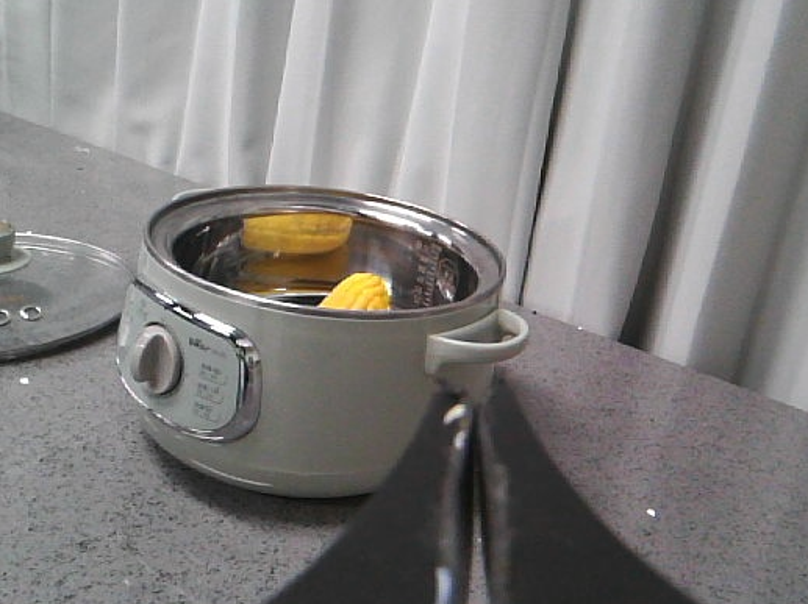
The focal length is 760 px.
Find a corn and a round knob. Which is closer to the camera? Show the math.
Corn: pixel (288, 231), depth ≈ 61.4 cm
Round knob: pixel (155, 355), depth ≈ 43.3 cm
Compare the depths: 43.3 < 61.4
Answer: round knob
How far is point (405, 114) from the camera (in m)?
0.870
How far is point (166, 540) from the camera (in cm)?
42.0
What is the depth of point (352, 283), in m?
0.582
